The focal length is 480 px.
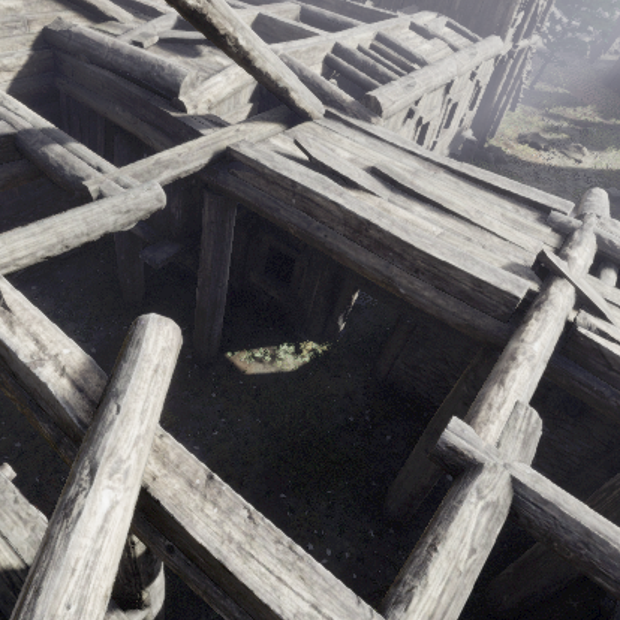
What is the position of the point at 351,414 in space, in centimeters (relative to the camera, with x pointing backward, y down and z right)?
(-1071, 222, 84)

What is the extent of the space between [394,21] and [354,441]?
1083 centimetres

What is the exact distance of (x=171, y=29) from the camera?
889 cm

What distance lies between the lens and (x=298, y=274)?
35.5 ft

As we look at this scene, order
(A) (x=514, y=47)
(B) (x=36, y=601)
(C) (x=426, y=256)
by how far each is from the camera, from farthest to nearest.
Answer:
(A) (x=514, y=47) > (C) (x=426, y=256) > (B) (x=36, y=601)

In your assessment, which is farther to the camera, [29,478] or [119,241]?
[119,241]

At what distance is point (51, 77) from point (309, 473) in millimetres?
8922

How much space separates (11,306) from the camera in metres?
3.95

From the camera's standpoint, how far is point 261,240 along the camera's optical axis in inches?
429

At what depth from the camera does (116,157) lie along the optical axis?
8365 mm

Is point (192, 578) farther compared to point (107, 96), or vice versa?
point (107, 96)

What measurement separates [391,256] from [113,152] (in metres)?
5.71

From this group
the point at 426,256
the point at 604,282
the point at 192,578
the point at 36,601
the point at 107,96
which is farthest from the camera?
the point at 107,96

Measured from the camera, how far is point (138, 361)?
3.45 meters

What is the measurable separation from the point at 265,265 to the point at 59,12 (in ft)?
21.1

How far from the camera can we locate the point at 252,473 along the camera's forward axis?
930 cm

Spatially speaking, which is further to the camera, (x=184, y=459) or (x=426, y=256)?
(x=426, y=256)

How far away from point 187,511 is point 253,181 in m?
4.79

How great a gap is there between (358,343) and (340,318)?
1.25 m

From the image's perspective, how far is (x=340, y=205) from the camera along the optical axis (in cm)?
612

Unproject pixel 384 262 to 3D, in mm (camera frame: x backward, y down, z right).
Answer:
(-6162, -618, 912)

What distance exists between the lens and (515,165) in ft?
75.0

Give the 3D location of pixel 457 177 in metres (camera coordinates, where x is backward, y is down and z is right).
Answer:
(-7.57, -2.09, 2.26)
